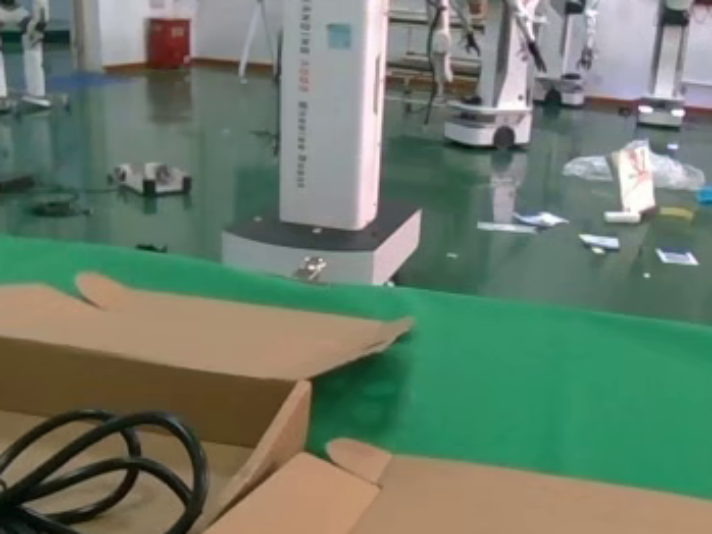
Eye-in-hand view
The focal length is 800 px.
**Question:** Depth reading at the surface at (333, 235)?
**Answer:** 8.7 ft

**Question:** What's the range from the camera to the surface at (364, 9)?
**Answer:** 8.1 ft

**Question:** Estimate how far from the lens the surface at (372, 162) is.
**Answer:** 8.9 ft

